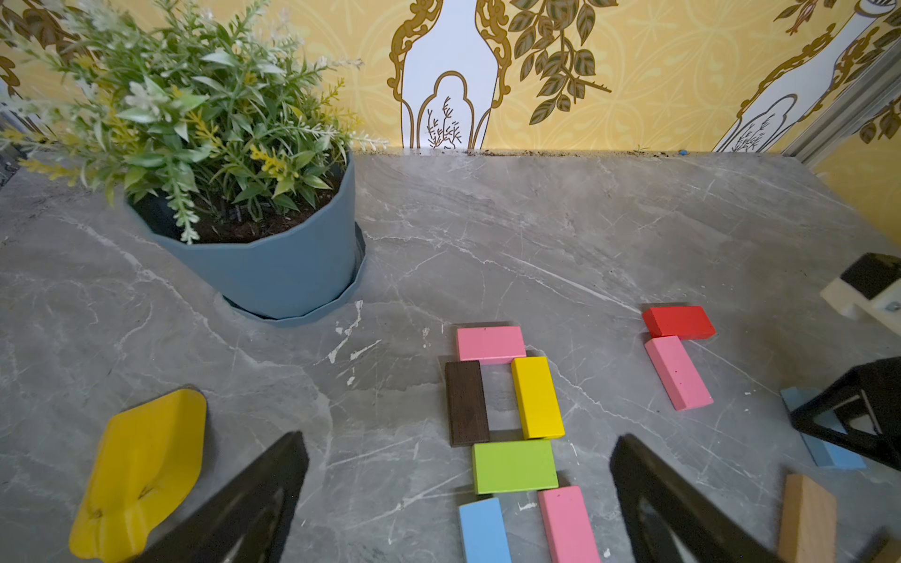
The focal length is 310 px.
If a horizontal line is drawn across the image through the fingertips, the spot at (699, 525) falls below it.
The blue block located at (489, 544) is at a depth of 20.6 cm.
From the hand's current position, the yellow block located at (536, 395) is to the right.
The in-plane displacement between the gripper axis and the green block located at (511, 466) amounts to 4.3 cm right and 13.5 cm down.
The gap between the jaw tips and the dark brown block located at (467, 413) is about 16.1 cm.
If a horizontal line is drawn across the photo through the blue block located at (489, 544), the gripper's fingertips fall above it.
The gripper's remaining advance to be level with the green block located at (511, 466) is 8.3 cm.
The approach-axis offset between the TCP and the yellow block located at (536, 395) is 12.6 cm.
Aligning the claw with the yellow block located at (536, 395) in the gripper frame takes 6.9 cm right and 11.5 cm down.
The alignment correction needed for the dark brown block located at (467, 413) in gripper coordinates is 1.1 cm right and 11.6 cm down.
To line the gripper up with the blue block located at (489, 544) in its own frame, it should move 2.4 cm right and 15.4 cm down.
